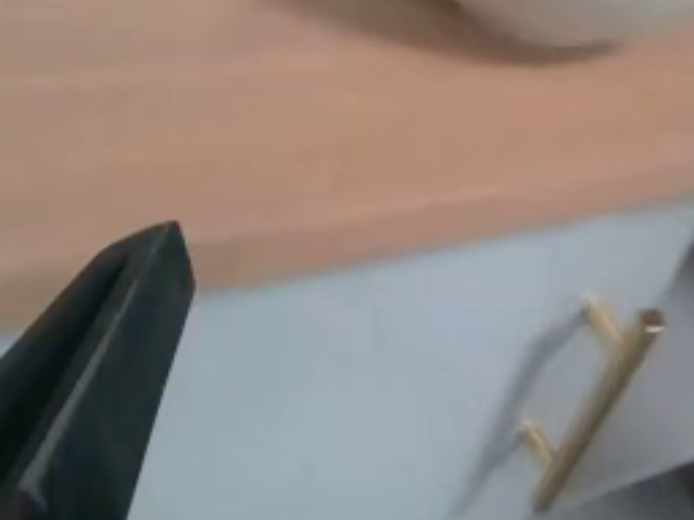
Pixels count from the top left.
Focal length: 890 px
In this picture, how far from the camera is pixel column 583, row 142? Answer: Somewhere near 22.3 centimeters.
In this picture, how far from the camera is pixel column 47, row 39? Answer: Somewhere near 21.6 centimeters.
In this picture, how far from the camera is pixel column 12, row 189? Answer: Somewhere near 18.1 centimeters.
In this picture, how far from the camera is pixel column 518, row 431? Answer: Somewhere near 36.8 centimeters.
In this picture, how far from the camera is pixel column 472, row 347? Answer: Somewhere near 28.4 centimeters.
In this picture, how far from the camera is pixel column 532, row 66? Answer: Somewhere near 24.5 centimeters.
